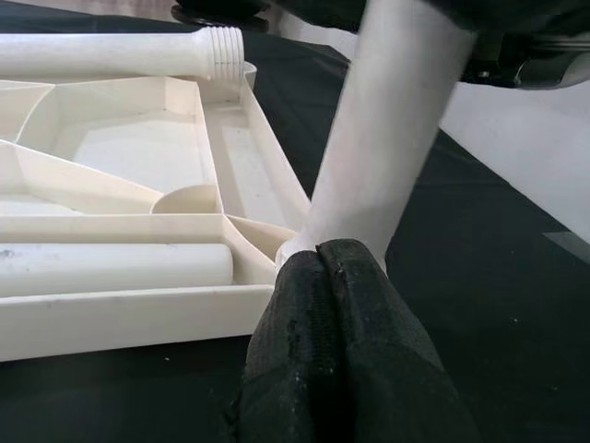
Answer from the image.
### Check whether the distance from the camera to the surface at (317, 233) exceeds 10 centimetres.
Yes

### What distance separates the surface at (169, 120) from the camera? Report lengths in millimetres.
316 millimetres

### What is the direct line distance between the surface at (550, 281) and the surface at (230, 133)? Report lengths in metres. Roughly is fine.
0.28 metres

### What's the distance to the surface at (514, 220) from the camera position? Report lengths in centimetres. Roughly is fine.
34 centimetres

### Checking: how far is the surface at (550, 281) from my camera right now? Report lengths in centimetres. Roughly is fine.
28 centimetres

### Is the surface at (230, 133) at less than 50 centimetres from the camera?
Yes

